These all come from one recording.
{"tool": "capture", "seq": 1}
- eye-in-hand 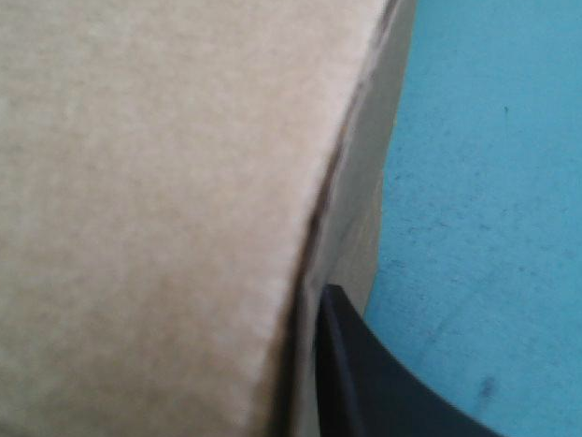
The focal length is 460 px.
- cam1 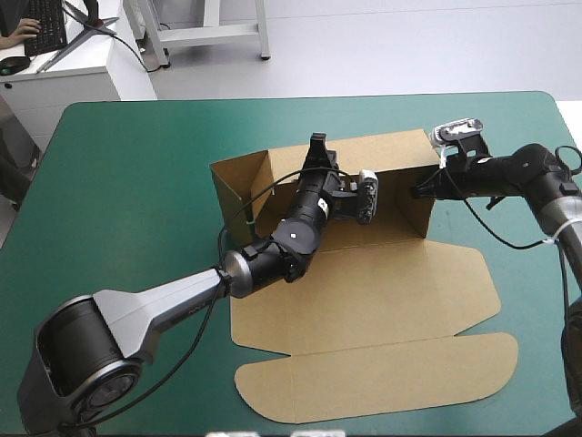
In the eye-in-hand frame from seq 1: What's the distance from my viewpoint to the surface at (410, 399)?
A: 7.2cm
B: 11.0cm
A
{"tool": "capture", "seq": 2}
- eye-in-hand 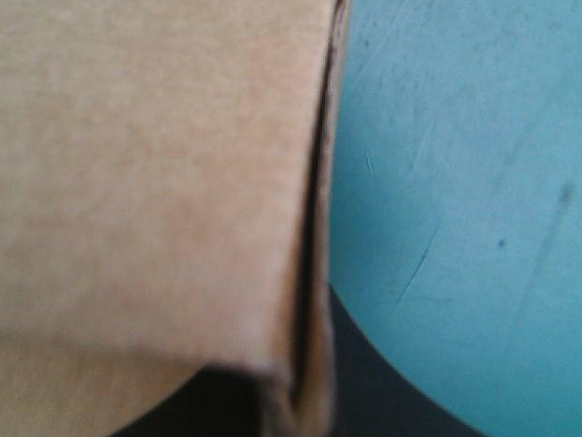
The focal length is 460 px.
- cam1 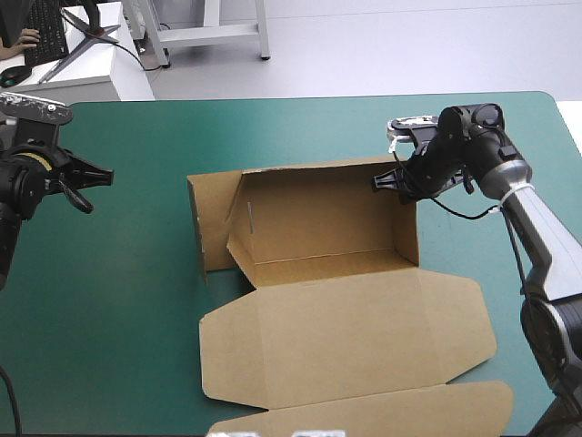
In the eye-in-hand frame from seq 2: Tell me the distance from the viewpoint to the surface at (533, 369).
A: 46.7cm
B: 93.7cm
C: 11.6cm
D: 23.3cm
D
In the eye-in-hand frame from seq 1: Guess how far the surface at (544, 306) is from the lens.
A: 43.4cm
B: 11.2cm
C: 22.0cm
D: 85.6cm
C
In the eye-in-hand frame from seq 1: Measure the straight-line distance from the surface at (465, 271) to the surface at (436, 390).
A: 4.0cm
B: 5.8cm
B
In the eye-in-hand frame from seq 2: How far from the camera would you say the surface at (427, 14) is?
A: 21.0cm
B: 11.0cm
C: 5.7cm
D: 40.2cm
A
